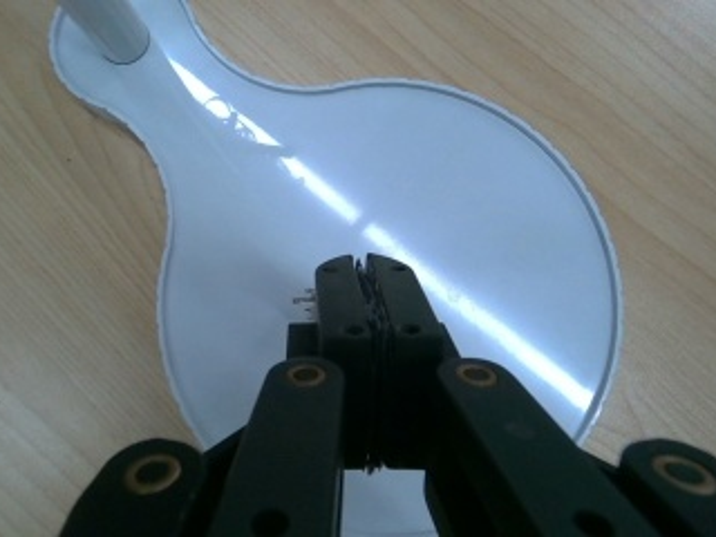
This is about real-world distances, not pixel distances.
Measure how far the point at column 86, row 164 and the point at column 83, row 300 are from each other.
56 mm.
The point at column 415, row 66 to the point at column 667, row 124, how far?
102 mm.
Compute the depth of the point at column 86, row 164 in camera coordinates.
190 mm.
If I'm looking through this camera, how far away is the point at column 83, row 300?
187 mm.
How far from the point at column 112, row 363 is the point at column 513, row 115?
188 mm.
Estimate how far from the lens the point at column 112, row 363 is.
185 mm.
